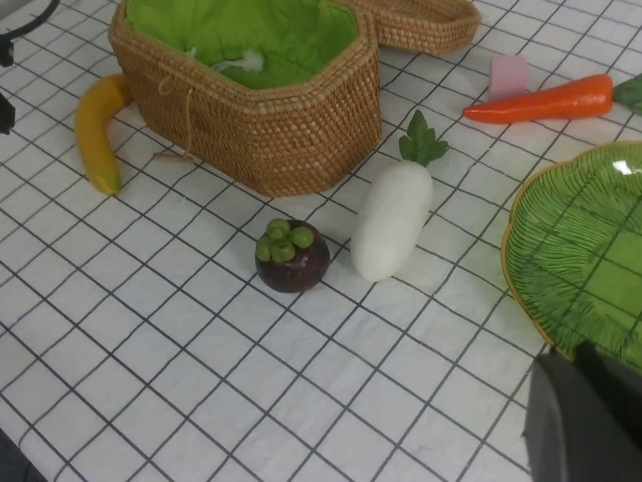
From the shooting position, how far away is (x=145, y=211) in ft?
2.06

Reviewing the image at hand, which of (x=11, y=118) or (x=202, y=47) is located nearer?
(x=11, y=118)

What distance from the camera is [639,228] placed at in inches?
21.31

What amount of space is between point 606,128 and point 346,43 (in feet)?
0.92

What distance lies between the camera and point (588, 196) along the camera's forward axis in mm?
558

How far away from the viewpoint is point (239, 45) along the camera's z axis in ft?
2.26

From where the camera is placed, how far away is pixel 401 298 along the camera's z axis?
0.53 metres

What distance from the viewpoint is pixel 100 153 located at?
25.49 inches

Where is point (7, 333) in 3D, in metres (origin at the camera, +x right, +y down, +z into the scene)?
(-0.282, 0.084, 0.553)

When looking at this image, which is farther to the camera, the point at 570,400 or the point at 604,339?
the point at 604,339

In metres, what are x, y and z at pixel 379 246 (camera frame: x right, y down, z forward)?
(0.050, 0.005, 0.519)

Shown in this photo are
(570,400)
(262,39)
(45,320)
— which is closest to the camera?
(570,400)

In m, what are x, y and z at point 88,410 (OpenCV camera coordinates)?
(-0.189, 0.138, 0.497)

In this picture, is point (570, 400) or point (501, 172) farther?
point (501, 172)

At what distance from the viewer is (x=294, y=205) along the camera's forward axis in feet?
1.99

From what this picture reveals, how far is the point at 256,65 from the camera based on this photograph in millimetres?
686

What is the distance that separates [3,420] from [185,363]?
15.2 centimetres

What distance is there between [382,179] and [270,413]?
22.6 centimetres

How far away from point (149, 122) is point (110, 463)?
377mm

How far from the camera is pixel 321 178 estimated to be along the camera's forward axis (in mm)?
593

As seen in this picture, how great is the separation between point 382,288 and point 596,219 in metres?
0.21

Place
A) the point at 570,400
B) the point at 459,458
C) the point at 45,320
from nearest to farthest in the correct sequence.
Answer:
the point at 570,400 < the point at 459,458 < the point at 45,320

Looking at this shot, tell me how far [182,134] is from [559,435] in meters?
0.60
